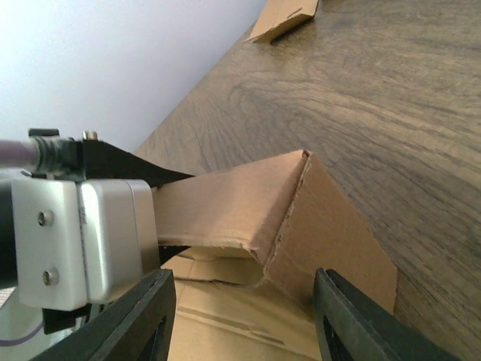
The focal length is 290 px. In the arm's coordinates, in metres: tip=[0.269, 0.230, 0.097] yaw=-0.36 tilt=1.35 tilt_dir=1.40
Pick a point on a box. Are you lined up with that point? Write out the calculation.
Box: pixel (264, 222)
Going straight down, the gripper lands at: (359, 359)
Error right in the image ~ 0.018 m (as if seen from straight overhead; perspective puts the point's pixel left of the landing spot)
Error up in the image ~ 0.010 m
Image right, in the arm's axes = (cos(yaw), sin(yaw)) = (cos(-0.36), sin(-0.36)) = (0.936, -0.352)
Image up, in the arm's axes = (-sin(yaw), cos(yaw)) = (0.352, 0.936)
Move = error right * image right + error up * image up = 0.018 * (0.936, -0.352) + 0.010 * (0.352, 0.936) = (0.020, 0.003) m
Target = tip + move = (0.269, 0.230) + (0.020, 0.003) = (0.289, 0.233) m
Length of the move = sqrt(0.020**2 + 0.003**2) = 0.02022 m
Lined up (within 0.02 m)? 0.02022 >= 0.02, so no
